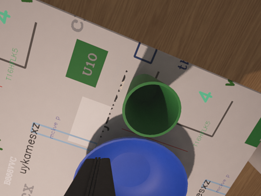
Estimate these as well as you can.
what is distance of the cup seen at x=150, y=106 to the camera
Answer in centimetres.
Maybe 29.3 cm.
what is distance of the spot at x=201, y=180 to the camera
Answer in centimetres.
Maybe 37.0 cm.
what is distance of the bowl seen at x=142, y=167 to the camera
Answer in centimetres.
Maybe 35.4 cm.
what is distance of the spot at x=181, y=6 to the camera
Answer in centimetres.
Maybe 89.4 cm.
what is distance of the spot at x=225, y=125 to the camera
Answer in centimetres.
Maybe 33.7 cm.
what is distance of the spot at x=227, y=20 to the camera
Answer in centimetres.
Maybe 91.6 cm.
